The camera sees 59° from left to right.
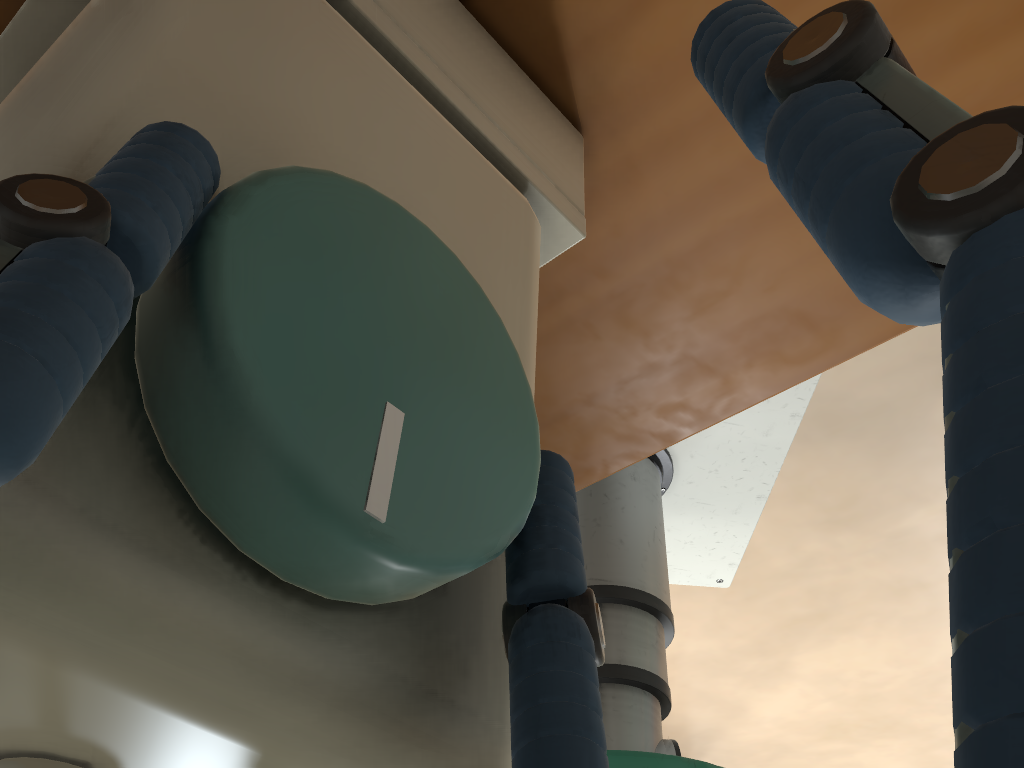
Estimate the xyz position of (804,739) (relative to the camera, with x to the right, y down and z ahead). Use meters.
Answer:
(0.827, 1.005, 2.561)

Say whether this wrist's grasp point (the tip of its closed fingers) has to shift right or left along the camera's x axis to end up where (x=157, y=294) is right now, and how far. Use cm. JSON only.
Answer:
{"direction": "left", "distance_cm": 5.2}

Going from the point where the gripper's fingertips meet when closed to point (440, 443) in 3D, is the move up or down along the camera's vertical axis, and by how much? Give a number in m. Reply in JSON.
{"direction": "down", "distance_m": 0.031}

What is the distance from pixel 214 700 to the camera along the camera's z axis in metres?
0.146

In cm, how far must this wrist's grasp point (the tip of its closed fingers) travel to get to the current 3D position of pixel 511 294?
10.1

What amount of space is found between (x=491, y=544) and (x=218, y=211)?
2.91 inches

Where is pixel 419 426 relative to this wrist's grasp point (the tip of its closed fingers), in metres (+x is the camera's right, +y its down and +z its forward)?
(-0.011, 0.028, -0.005)

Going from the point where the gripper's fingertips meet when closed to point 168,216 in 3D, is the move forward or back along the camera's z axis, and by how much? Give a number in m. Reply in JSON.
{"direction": "back", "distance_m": 0.029}

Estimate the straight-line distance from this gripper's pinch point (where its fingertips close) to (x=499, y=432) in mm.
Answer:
34

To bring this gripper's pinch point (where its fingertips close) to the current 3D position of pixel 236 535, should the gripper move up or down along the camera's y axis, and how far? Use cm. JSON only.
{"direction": "down", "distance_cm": 4.5}

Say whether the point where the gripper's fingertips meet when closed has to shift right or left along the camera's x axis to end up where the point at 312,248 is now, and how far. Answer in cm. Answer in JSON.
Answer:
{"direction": "left", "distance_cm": 3.0}

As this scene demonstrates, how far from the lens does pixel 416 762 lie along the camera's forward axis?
16.7 centimetres

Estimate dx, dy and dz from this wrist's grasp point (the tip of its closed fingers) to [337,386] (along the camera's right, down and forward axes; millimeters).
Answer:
(-24, 21, -17)

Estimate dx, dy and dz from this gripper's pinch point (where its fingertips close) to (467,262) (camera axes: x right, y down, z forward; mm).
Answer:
(-7, -14, 90)

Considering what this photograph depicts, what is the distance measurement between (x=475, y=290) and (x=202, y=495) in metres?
0.079

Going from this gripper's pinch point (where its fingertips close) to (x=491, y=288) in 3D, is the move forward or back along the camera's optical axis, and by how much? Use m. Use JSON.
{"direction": "forward", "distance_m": 0.093}

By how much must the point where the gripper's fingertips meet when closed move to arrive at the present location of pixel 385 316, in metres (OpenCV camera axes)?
(-0.018, 0.008, 0.002)

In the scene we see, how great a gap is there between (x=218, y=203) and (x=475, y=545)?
73 millimetres

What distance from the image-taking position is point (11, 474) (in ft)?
0.321

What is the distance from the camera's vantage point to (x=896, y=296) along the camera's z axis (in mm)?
85
